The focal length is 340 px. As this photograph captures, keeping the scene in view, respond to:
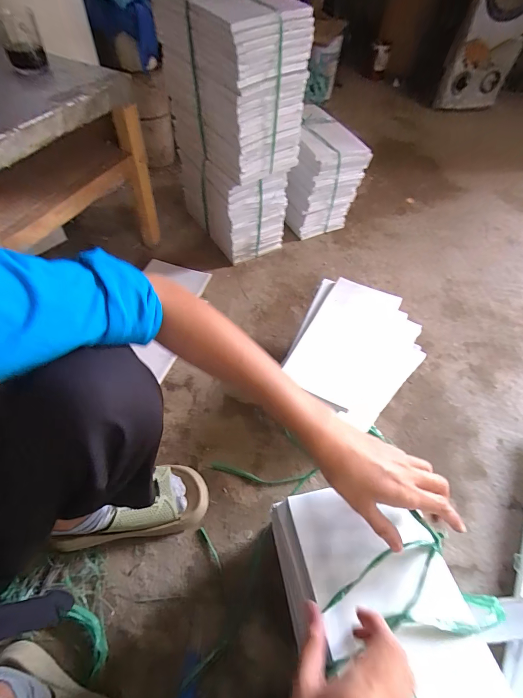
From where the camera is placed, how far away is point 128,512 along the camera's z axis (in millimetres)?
490

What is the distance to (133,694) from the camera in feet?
1.394

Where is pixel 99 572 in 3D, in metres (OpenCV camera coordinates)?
(-0.245, 0.337, 0.500)

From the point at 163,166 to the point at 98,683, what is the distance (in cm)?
124.7

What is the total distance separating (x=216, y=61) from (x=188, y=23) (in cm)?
6.7

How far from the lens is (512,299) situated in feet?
2.975

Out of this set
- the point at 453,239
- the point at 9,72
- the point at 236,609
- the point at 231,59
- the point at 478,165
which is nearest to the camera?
the point at 236,609

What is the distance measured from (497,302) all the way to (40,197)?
1.066 meters

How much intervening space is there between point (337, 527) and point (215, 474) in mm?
298

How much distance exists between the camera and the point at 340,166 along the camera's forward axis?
847 millimetres

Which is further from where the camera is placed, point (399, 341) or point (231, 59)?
point (399, 341)

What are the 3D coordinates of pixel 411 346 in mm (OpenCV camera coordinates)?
(309, -4, 702)

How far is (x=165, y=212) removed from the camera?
1.065 metres

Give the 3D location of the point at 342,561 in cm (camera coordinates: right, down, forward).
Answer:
(7.9, 20.7, 32.9)

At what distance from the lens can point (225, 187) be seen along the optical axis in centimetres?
73.5

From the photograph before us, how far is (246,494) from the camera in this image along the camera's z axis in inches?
22.44

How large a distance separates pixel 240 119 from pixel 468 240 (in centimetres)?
80.4

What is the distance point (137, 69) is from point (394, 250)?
93.2 cm

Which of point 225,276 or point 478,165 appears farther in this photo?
point 478,165

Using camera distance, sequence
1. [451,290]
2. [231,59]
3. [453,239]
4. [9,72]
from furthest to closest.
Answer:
1. [453,239]
2. [451,290]
3. [9,72]
4. [231,59]

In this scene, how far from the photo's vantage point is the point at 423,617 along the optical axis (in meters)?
0.305

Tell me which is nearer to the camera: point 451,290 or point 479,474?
point 479,474

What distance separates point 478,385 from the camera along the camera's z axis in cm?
74.2
